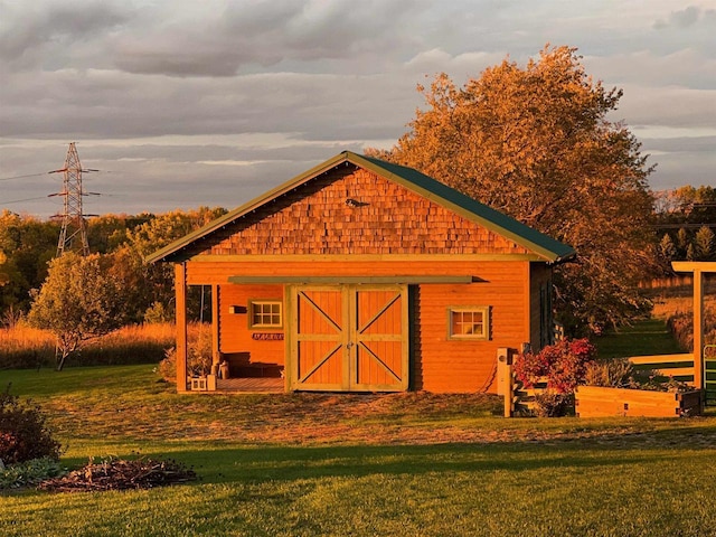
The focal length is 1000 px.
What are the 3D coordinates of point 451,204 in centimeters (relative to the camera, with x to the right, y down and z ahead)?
(221, -152, 2377)

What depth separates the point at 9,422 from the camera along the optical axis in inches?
551

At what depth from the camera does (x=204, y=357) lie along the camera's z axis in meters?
29.4

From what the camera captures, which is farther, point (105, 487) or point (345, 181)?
point (345, 181)

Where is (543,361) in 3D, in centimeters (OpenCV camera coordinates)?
(386, 195, 2089)

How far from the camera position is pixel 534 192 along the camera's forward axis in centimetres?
4009

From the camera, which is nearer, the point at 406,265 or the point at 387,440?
the point at 387,440

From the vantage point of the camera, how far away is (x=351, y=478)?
12375mm

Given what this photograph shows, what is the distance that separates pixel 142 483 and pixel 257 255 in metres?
13.5

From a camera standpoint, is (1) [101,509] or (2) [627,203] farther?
(2) [627,203]

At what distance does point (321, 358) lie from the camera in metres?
24.9

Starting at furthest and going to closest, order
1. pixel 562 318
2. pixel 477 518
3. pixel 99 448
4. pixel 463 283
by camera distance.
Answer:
pixel 562 318, pixel 463 283, pixel 99 448, pixel 477 518

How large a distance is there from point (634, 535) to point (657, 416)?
967cm

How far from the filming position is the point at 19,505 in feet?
37.2

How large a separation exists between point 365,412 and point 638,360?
6.01m

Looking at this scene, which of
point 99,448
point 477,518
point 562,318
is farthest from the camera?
point 562,318

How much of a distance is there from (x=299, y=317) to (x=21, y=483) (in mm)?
12682

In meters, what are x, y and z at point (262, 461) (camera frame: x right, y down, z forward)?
(-1.34, 2.70, 14.05)

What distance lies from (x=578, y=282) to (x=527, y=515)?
30.9m

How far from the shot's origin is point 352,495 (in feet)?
37.6

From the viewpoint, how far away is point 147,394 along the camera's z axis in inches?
1018

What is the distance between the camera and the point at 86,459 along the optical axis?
14.7m

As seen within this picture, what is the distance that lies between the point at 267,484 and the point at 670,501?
4652mm
